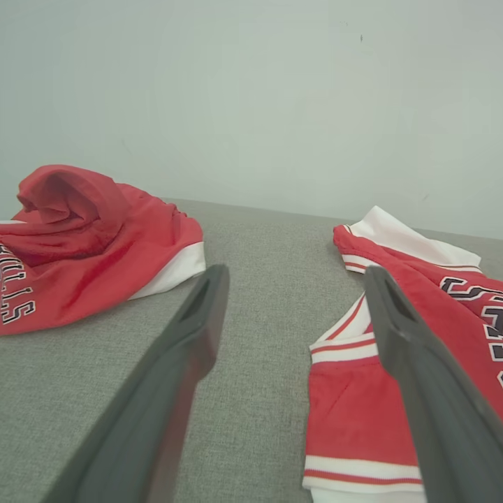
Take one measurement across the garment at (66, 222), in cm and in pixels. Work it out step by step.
True size: about 11.0 cm
Edge pixels: (48, 166), (96, 311)
Apparent size = sqrt((96 - 48)^2 + (311 - 166)^2) = 153 px
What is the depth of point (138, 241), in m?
0.318
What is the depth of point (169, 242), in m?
0.320
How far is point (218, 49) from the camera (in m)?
0.558
